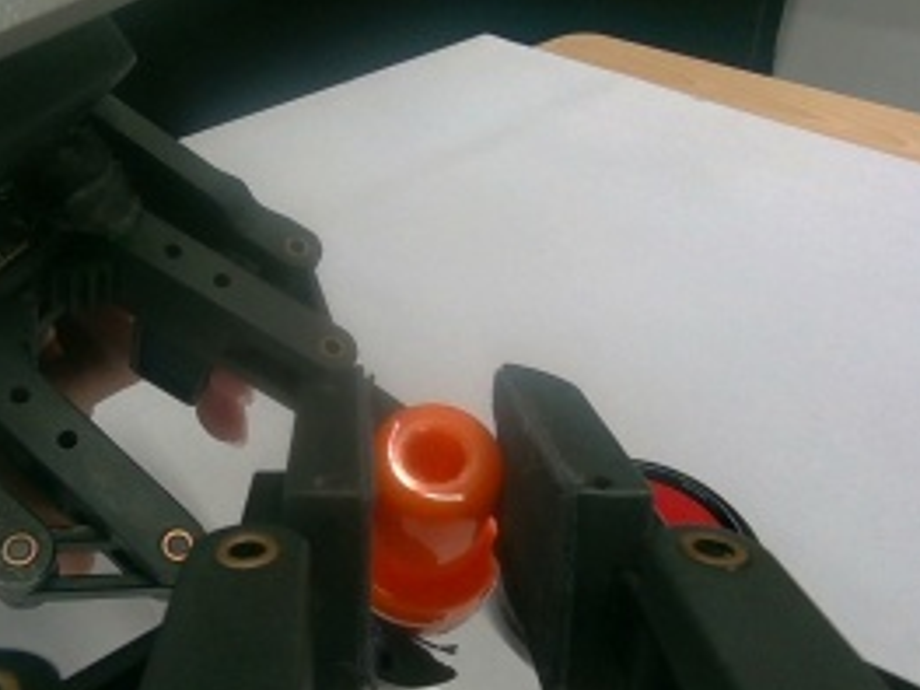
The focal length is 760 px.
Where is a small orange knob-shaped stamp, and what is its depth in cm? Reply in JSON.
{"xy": [435, 457], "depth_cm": 9.6}
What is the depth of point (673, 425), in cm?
25.0
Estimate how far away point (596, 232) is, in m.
0.346
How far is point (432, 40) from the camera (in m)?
0.697
